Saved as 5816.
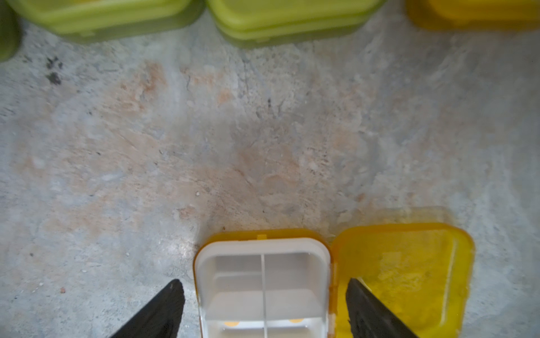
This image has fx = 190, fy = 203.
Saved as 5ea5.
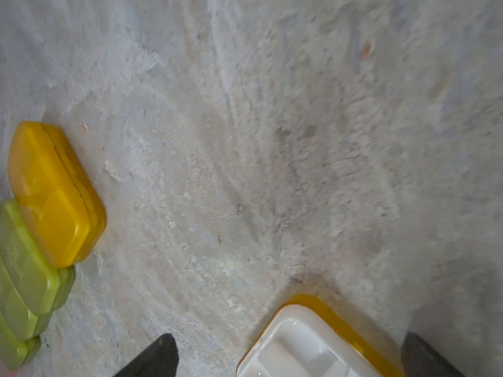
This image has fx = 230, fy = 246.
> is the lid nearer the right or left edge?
left
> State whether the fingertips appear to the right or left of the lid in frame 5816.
left
